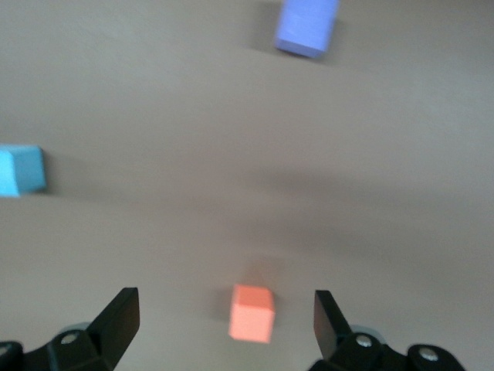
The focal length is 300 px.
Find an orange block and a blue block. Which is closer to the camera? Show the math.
Orange block: pixel (252, 305), depth ≈ 48.7 cm
Blue block: pixel (306, 23), depth ≈ 36.7 cm
Compare the depths: 36.7 < 48.7
Closer: blue block
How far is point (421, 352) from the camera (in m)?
0.10
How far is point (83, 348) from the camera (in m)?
0.10
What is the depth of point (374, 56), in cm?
43.6
